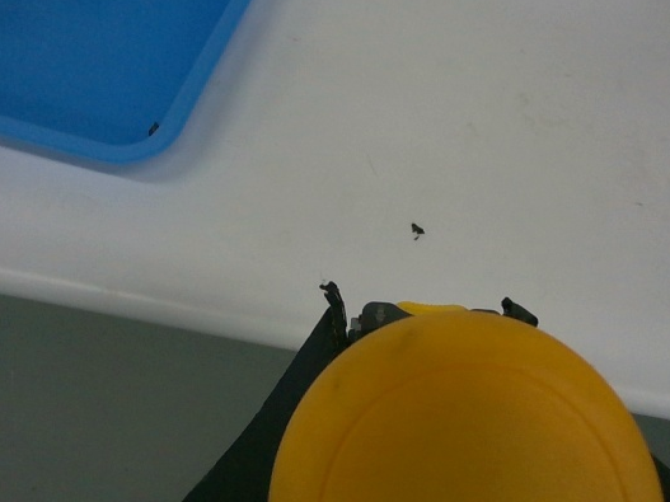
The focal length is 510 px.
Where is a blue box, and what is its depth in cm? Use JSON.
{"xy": [215, 37], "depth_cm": 35.2}
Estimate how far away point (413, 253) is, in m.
0.33
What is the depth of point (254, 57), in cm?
39.1
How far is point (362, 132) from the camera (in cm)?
37.5
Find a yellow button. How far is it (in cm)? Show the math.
Position in the image: (464, 413)
Edges: (299, 404), (623, 404)
Size in pixels = 623 − 299 = 324 px
True size ≈ 4.4 cm
Distance = focal length × true size / size in pixels = 510 × 4.4 / 324 = 6.9 cm
